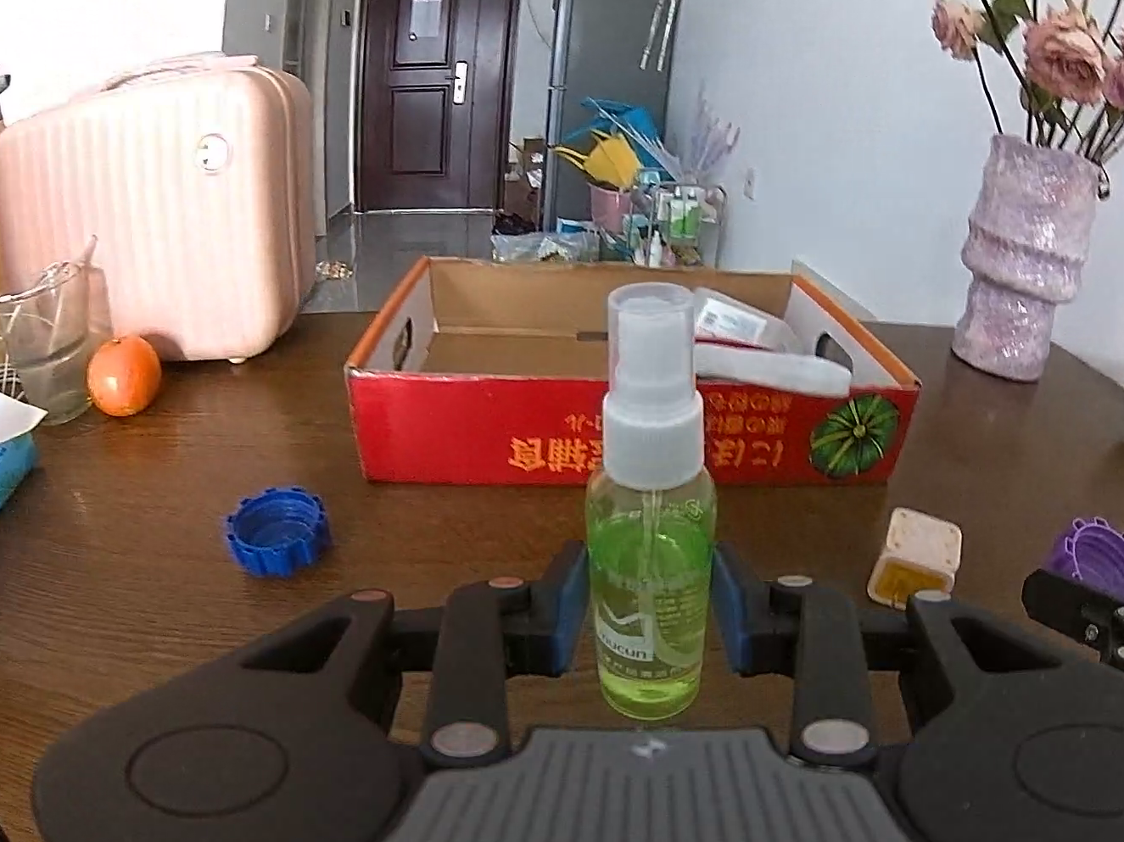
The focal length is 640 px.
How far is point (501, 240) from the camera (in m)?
2.711
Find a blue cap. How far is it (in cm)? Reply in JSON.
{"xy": [276, 532], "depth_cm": 26.8}
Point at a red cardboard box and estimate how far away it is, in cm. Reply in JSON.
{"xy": [474, 379], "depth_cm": 30.5}
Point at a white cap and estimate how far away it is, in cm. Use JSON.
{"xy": [653, 405], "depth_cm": 12.0}
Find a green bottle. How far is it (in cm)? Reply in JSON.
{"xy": [653, 498], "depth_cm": 12.6}
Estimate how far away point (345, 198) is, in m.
4.030
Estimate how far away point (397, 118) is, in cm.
395.8
